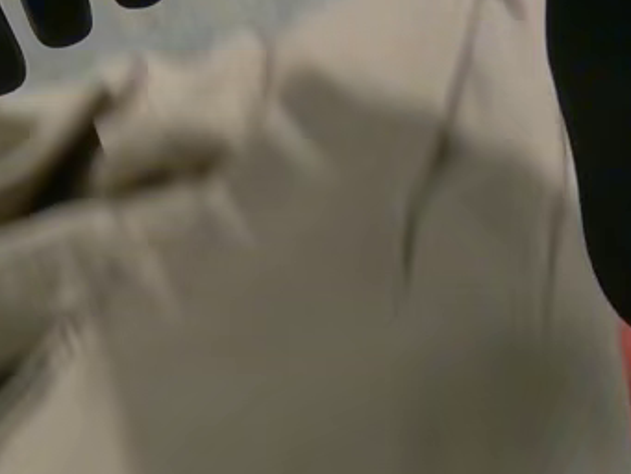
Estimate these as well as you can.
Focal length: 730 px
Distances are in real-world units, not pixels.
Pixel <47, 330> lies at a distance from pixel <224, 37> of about 35.5 cm.
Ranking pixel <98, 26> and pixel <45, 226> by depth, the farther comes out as pixel <98, 26>.
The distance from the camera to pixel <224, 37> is 51.6 cm.
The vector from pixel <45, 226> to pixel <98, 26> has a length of 32.7 cm.
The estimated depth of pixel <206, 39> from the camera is 51.3 cm.
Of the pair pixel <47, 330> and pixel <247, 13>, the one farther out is pixel <247, 13>.
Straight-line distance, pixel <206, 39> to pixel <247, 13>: 3.5 cm.
